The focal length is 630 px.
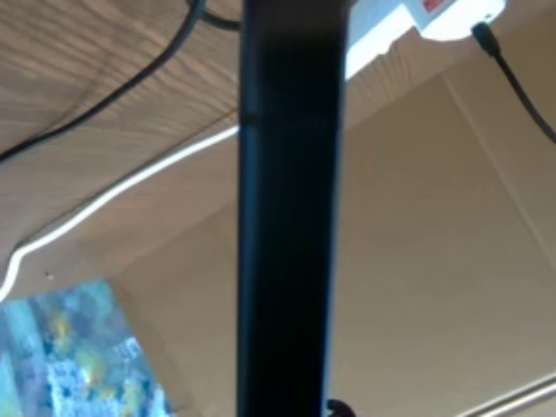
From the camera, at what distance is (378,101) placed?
33.06 inches

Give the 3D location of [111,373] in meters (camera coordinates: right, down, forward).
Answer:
(-0.276, 0.272, 1.019)

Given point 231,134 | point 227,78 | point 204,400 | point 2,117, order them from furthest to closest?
1. point 204,400
2. point 231,134
3. point 227,78
4. point 2,117

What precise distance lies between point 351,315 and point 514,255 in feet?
0.787

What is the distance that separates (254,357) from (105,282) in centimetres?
100.2

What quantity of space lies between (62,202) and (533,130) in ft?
2.068

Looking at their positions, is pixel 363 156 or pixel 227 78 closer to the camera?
pixel 227 78

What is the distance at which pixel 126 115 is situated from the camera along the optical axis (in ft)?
1.356

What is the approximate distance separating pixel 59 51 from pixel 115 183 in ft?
0.814

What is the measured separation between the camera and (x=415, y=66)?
0.747 meters

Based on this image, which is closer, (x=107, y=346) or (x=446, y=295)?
(x=446, y=295)

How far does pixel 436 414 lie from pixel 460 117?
418 mm

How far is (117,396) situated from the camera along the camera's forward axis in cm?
101.8

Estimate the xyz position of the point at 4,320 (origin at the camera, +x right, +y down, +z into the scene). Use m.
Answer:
(-0.465, 0.191, 1.046)

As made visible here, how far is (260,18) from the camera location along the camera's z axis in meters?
0.053

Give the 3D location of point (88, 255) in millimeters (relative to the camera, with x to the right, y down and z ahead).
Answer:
(-230, 57, 753)

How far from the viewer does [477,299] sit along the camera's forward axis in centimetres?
87.3

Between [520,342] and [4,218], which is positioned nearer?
[4,218]

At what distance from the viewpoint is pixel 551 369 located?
2.790ft

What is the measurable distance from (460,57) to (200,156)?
410mm

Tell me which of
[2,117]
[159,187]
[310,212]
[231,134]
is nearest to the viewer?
[310,212]

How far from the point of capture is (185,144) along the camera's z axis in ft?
1.768

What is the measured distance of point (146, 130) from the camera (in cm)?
45.9
